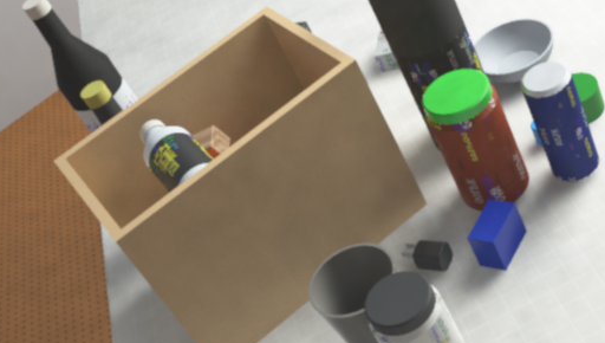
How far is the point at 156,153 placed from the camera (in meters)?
1.09

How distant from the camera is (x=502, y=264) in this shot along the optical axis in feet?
3.46

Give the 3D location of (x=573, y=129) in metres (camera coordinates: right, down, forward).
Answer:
(0.281, -0.043, 1.056)

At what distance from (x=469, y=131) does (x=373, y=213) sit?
0.527 ft

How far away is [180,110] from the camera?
1.19m

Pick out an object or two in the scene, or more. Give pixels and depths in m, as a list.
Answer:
- jar (422, 341): 0.897 m
- plug (430, 254): 1.083 m
- bowl (514, 49): 1.306 m

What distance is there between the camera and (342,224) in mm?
1129

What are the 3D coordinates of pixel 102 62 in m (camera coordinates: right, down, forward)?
(-0.258, -0.141, 1.336)

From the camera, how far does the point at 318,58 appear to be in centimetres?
112.0

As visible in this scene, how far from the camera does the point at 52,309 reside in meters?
2.63

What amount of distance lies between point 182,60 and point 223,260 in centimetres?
65.3

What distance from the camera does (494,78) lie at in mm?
1248

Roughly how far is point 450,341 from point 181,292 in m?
0.29

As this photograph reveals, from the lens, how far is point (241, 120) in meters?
1.24

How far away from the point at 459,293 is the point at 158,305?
1.264ft
